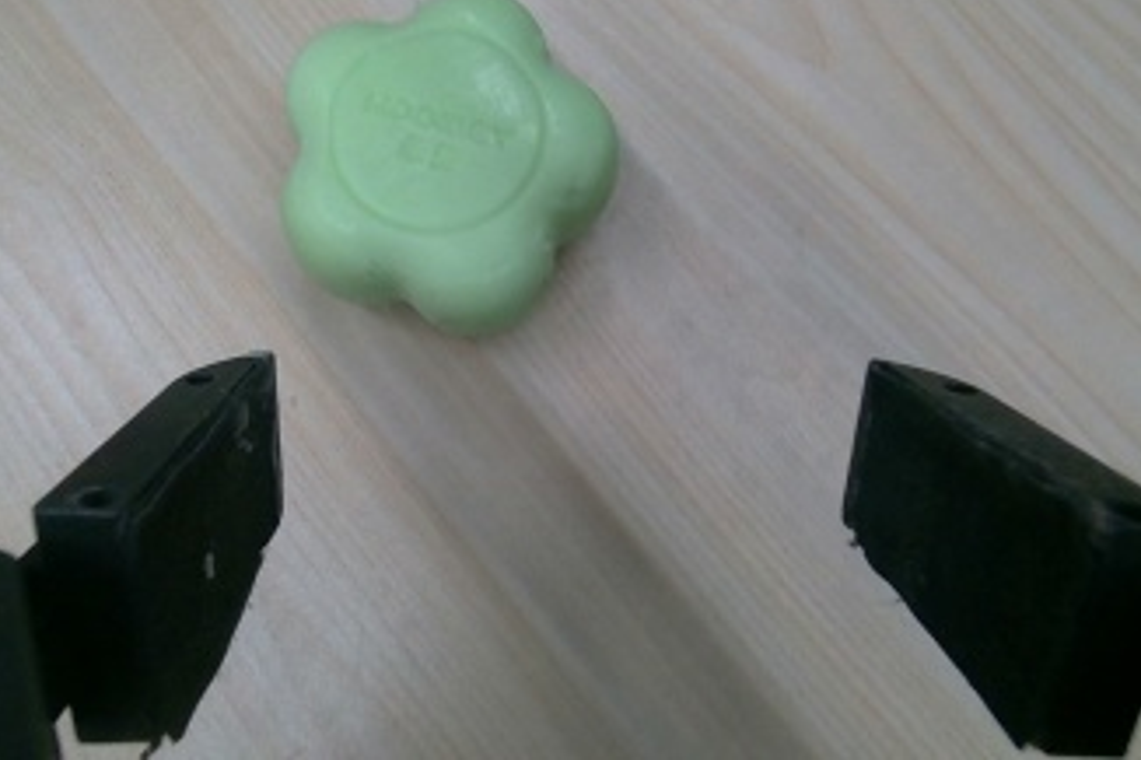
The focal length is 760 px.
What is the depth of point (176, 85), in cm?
17.5
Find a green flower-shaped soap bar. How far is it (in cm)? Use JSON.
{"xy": [456, 166], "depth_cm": 13.3}
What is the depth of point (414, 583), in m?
0.157
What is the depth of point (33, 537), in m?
0.159
